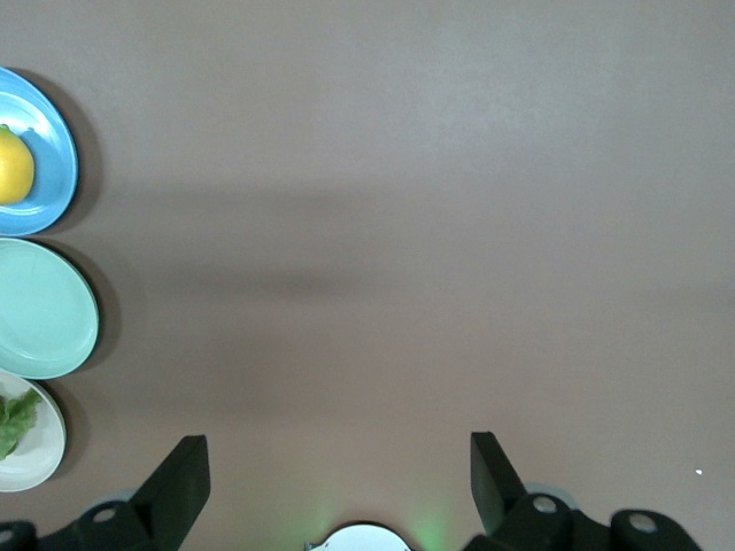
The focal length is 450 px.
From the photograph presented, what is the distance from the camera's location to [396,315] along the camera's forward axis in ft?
1.919

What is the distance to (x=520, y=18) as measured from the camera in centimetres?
47.8

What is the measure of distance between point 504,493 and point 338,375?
0.514 m

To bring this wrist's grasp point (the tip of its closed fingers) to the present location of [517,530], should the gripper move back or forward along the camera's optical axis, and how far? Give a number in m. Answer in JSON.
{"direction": "back", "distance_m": 0.070}

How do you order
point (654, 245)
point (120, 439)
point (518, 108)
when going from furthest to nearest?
point (120, 439), point (654, 245), point (518, 108)

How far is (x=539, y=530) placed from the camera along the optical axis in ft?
0.309

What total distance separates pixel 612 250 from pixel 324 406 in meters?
0.433

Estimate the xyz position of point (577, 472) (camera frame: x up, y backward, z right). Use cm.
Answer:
(-28.5, -64.4, 30.2)

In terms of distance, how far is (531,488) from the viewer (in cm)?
65.5

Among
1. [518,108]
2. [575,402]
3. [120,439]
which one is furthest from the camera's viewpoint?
[120,439]

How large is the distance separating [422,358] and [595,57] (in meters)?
0.412

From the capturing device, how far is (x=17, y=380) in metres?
0.619

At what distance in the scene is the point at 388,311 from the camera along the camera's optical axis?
58.4 cm

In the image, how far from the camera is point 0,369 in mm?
603

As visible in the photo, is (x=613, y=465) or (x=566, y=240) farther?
(x=613, y=465)

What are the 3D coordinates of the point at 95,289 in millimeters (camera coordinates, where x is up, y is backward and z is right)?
(-17, -593, -369)

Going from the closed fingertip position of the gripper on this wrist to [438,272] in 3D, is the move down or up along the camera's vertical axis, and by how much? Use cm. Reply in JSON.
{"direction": "up", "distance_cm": 6.6}

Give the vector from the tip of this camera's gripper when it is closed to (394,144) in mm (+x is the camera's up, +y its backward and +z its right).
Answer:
(216, -358, 39)

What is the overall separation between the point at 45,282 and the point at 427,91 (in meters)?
0.546

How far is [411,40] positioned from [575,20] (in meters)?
0.178

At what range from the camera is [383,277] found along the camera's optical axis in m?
0.570

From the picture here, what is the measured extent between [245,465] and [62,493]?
0.306 m

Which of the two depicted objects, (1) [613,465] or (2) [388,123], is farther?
(1) [613,465]

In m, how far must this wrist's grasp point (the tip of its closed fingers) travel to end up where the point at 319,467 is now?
0.549

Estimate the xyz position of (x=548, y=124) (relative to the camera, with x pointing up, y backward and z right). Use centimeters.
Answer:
(17.6, -50.8, 20.5)

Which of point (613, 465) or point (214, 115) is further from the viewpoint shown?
point (613, 465)

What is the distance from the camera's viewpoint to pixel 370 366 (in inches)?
23.96
